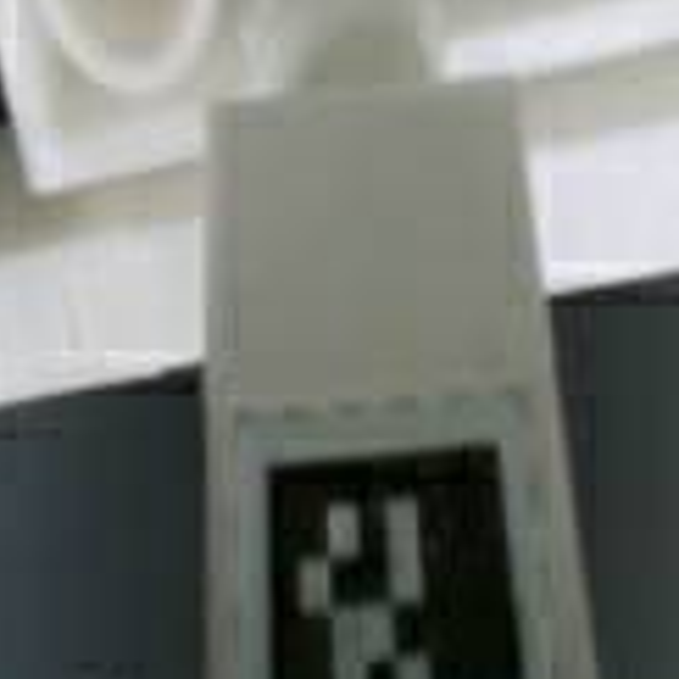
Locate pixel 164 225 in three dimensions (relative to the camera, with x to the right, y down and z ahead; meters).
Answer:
(-0.035, -0.013, 0.173)

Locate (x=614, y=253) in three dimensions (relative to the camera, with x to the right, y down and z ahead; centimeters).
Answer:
(5.5, -1.0, 17.6)

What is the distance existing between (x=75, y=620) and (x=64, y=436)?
0.132ft

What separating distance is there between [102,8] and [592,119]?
93mm

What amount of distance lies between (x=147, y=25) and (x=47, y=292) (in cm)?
3.9

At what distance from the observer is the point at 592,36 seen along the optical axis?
159mm

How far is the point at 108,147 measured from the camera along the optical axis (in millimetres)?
165

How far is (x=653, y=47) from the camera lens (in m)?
0.170

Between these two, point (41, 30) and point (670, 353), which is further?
point (670, 353)

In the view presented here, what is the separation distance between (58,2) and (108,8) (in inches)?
0.43

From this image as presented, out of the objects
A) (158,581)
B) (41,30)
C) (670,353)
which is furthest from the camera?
(158,581)

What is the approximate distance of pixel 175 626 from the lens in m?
0.255

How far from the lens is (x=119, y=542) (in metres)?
0.242

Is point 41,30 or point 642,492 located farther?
point 642,492

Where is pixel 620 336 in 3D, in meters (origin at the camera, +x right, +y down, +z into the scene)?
(0.070, 0.000, 0.220)

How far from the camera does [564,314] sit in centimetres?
21.7

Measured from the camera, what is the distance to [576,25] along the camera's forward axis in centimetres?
15.8

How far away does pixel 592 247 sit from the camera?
6.90 inches

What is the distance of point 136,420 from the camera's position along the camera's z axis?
0.742 ft

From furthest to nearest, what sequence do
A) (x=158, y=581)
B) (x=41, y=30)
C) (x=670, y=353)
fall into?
(x=158, y=581)
(x=670, y=353)
(x=41, y=30)
